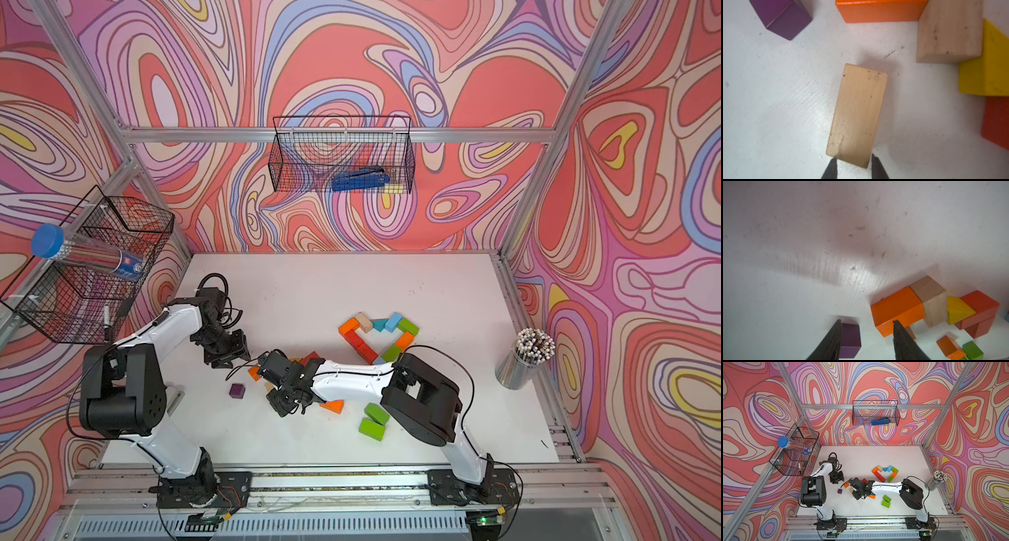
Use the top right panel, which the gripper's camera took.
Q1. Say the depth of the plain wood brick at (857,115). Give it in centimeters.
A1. 9.2 centimeters

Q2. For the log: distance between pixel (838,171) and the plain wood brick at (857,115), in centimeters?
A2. 6.3 centimeters

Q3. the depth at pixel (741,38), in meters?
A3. 0.134 meters

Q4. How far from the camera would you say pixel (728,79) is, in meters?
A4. 0.137 meters

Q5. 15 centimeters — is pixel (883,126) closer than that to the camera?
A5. yep

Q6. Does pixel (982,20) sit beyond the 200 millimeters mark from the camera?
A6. nope

